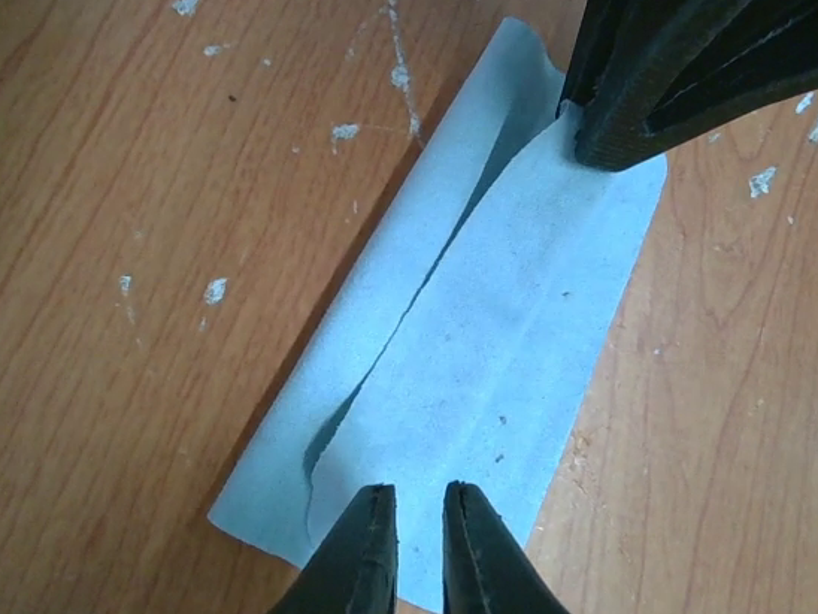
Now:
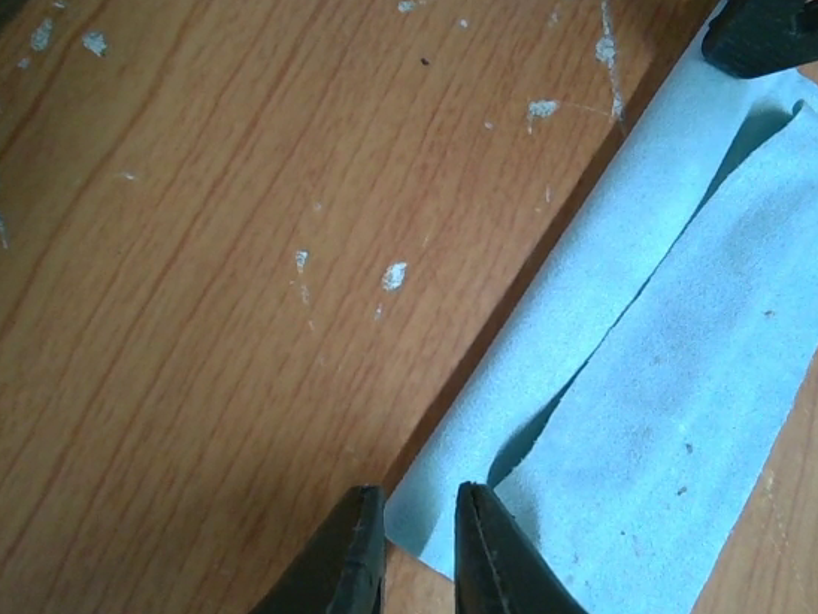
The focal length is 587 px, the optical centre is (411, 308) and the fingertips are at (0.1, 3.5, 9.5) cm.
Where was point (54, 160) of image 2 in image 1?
out of view
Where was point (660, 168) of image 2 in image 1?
[451, 173]
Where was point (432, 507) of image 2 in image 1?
[259, 495]
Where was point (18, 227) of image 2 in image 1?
out of view
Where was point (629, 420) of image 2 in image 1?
[427, 395]
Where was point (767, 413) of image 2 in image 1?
[572, 381]
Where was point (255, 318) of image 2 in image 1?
[84, 341]
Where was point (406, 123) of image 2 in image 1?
[218, 153]
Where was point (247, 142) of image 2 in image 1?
[66, 182]
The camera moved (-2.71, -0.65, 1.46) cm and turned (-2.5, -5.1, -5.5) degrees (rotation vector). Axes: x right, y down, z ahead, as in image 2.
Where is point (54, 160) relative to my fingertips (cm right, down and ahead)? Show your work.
Same point in image 1: out of view, so can't triangulate
Depth by eye ~ 10.5 cm
Right of the camera = (x - centre x) * depth / focal length = (54 - 411) * 10.5 / 587 = -6.4 cm
Down from the camera = (y - centre y) * depth / focal length = (160 - 308) * 10.5 / 587 = -2.6 cm
From the fingertips = (right, down, depth) - fingertips = (-6.4, -2.6, 10.5) - (0.1, 3.5, 9.5) = (-6.5, -6.1, 1.0) cm
Between the fingers? no
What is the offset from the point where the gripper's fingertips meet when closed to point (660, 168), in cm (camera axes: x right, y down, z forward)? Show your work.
Same point in image 1: (451, 173)
Lens distortion: small
Without the rotation = (451, 173) rotated by (2.5, 5.1, 5.5) degrees = (519, 151)
Disparity in x = 519 - 660 = -141 px
Pixels from centre = 519 - 411 = 108 px
Depth = (focal length * move right - pixels from centre * move ahead) / disparity = (587 * (-2.71) - 108 * 1.46) / (-141) = (-1590.77 - 157.68) / (-141) = -1748.45 / (-141) = 12.4 cm
Right of the camera = (x - centre x) * depth / focal length = (660 - 411) * 12.4 / 587 = 5.3 cm
Down from the camera = (y - centre y) * depth / focal length = (168 - 308) * 12.4 / 587 = -3.0 cm
From the fingertips = (right, down, depth) - fingertips = (5.3, -3.0, 12.4) - (0.1, 3.5, 9.5) = (5.2, -6.5, 2.9) cm
Between the fingers? no
